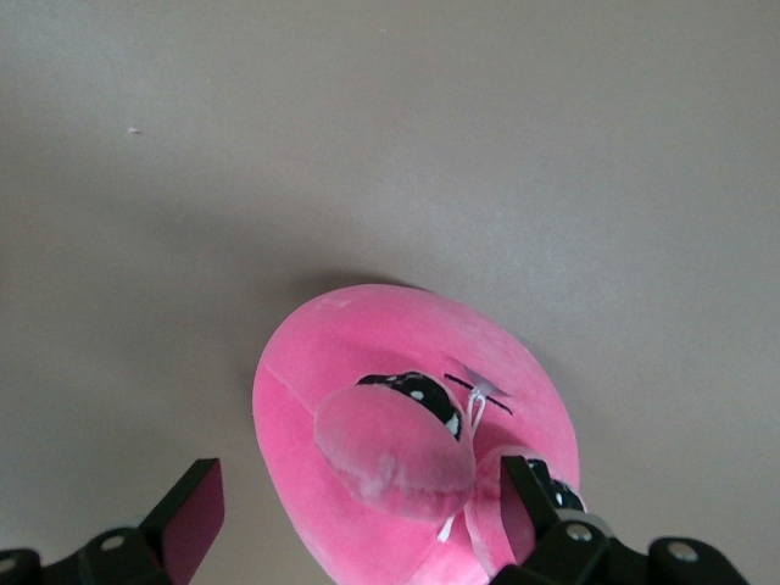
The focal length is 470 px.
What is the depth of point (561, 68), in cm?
29.7
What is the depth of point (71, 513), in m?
0.339
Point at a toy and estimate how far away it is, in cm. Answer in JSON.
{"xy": [394, 395], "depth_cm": 16.6}
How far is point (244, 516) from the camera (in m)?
0.334
